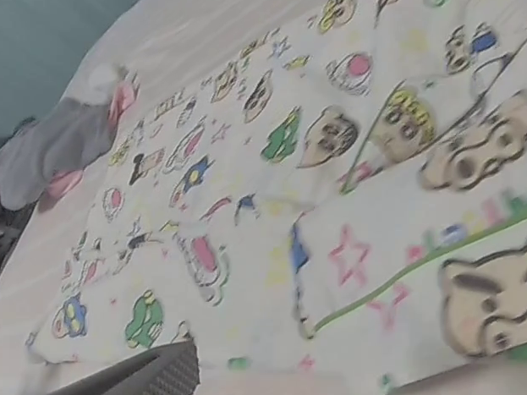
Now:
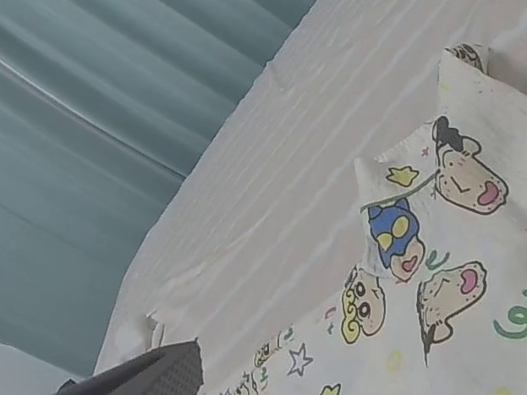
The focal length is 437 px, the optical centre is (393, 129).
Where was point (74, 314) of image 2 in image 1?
[25, 89]
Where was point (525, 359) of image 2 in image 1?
[436, 17]
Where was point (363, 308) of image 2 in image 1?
[338, 11]
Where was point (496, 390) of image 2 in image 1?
[415, 29]
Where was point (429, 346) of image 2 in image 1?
[383, 7]
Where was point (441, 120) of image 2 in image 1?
out of view
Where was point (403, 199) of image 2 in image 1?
out of view
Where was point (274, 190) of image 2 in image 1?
out of view
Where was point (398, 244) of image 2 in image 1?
out of view
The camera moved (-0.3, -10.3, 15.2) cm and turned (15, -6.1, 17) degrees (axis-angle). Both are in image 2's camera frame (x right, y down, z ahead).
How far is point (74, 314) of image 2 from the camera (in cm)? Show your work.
Same point in image 1: (25, 89)
Lens distortion: too large to triangulate
Depth by eye ≈ 179.6 cm
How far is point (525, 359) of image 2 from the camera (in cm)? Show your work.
Same point in image 1: (436, 17)
Lens distortion: too large to triangulate
Depth by eye ≈ 16.0 cm
